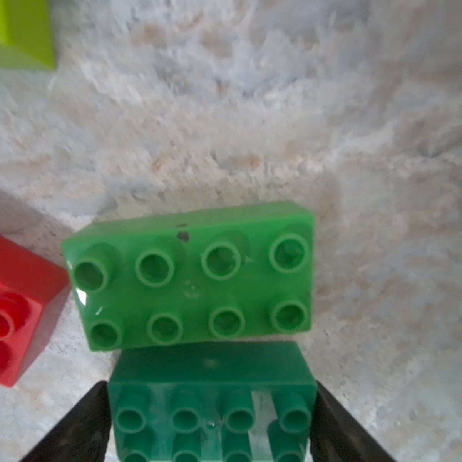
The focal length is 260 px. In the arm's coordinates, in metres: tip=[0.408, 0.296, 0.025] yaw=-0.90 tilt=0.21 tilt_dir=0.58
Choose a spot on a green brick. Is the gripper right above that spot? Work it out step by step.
Green brick: at (205, 275)
Going straight down, the gripper lands at: (206, 390)
Gap right in the picture ≈ -0.001 m
Gap up in the picture ≈ 0.048 m
Picture right, in the arm's axes = (cos(yaw), sin(yaw)) = (cos(-0.90), sin(-0.90)) = (0.622, -0.783)
Picture up, in the arm's axes = (-sin(yaw), cos(yaw)) = (0.783, 0.622)
Move = gap right × picture right + gap up × picture up = -0.001 × (0.622, -0.783) + 0.048 × (0.783, 0.622) = (0.037, 0.031) m
Target = tip + move = (0.408, 0.296) + (0.037, 0.031) = (0.445, 0.327) m
Length of the move = √(0.037² + 0.031²) = 0.048 m
Lined up (within 0.02 m)? 0.048 ≥ 0.02, so no
